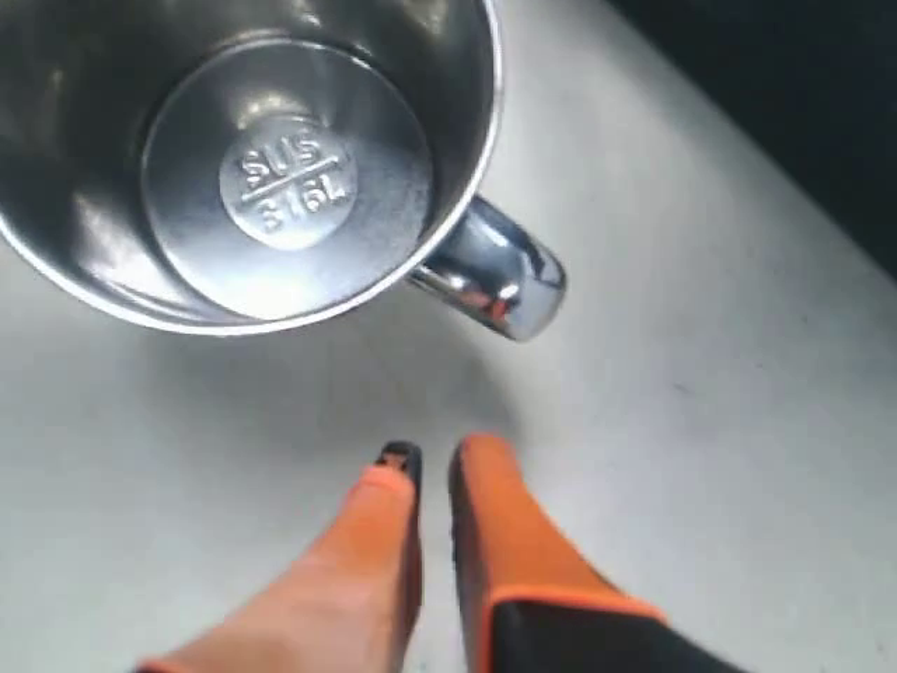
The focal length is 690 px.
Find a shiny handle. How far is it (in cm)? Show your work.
Position in the image: (494, 272)
Opposite edges: (468, 314), (530, 235)
Span in pixels = sqrt((530 - 468)**2 + (314 - 235)**2) = 100 px
Physical span ~ 1.8 cm
Depth = focal length * physical span / span in pixels = 690 * 1.8 / 100 = 12.4 cm
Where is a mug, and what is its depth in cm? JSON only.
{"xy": [226, 167], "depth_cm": 18.3}
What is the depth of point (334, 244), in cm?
18.5
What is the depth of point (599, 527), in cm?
18.8
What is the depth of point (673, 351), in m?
0.193
